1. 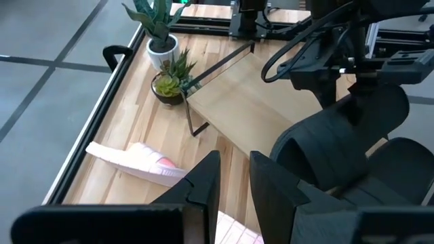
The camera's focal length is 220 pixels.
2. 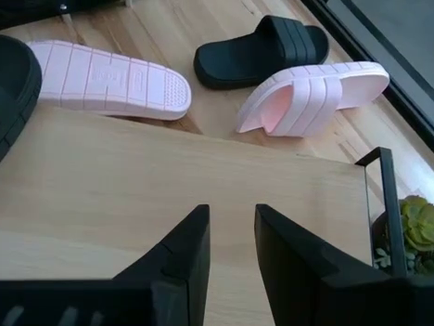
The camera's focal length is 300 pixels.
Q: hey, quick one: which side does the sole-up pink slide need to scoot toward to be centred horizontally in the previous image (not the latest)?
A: Right
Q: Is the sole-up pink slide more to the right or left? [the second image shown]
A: Right
